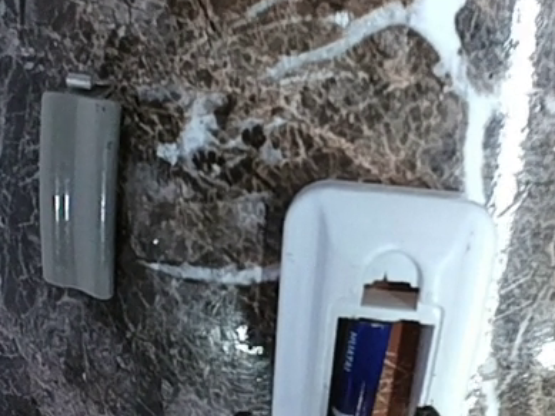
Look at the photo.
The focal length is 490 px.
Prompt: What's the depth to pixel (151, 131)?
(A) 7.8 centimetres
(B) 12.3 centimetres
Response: B

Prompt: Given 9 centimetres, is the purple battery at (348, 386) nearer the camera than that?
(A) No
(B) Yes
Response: A

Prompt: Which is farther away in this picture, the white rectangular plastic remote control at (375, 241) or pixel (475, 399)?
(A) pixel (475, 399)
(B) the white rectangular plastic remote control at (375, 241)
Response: A

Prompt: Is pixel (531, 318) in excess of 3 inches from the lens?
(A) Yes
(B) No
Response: A

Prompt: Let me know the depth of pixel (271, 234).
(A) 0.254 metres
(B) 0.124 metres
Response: B

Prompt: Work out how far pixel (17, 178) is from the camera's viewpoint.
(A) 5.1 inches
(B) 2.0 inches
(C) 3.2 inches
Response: A

